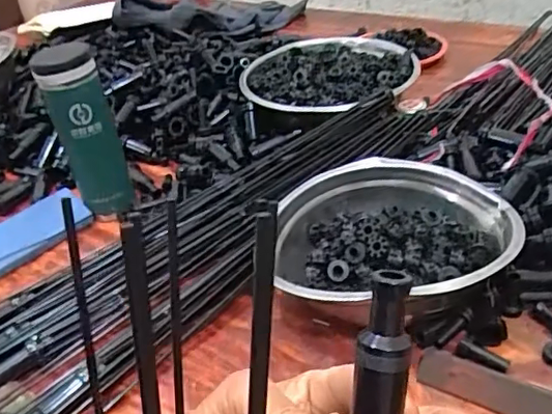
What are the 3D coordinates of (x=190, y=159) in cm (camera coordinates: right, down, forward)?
(-10.7, -5.9, 75.1)

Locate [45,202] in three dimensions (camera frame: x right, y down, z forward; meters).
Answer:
(-0.264, -0.005, 0.686)

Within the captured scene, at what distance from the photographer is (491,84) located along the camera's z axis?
2.514ft

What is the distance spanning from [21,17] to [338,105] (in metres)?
0.999

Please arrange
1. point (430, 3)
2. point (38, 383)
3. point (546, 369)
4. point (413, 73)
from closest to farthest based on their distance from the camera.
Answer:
point (546, 369) < point (38, 383) < point (413, 73) < point (430, 3)

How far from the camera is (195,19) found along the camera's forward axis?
1.000 metres

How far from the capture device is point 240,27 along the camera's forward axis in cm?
113.1

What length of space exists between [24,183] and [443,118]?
1.736 feet

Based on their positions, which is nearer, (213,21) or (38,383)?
(38,383)

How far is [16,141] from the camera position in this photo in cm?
83.4

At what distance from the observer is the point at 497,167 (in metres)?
0.609

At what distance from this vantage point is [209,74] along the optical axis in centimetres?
84.7

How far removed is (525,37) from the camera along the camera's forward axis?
960 mm

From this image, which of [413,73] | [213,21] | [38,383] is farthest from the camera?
[213,21]

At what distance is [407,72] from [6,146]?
0.545 metres

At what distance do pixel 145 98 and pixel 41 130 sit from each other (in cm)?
15.4

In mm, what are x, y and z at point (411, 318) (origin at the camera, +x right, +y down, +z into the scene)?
(105, 86, 467)

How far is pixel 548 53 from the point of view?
0.872 meters

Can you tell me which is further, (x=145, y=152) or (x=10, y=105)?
(x=10, y=105)

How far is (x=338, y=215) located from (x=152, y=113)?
33.6cm

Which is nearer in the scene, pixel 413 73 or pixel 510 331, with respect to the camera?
pixel 510 331

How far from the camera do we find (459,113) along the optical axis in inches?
28.48

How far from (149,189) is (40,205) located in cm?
12.4
